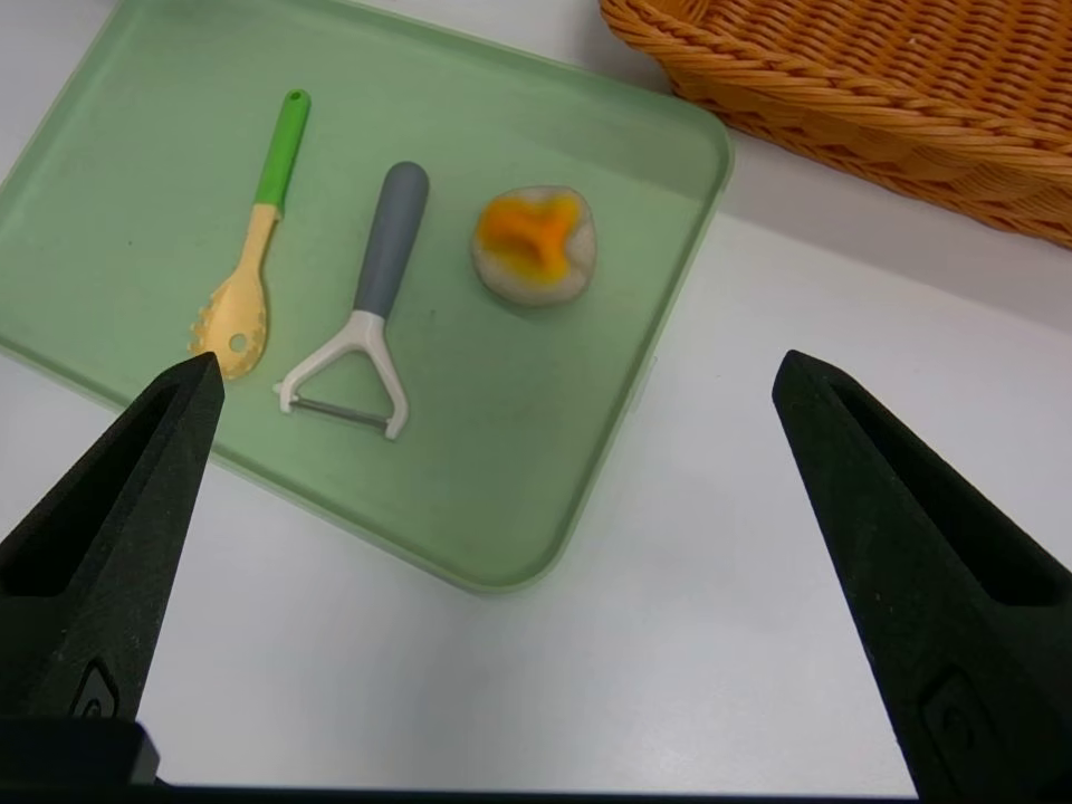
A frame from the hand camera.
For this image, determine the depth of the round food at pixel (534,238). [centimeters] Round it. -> It's about 33 centimeters away.
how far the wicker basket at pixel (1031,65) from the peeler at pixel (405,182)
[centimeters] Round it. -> About 31 centimeters, straight-line.
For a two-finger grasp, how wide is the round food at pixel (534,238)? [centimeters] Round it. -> Maybe 6 centimeters.
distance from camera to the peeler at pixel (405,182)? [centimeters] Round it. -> Roughly 37 centimeters.
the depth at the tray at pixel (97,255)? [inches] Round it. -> It's about 16 inches away.
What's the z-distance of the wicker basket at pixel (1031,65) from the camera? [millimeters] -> Estimated at 348 millimeters.
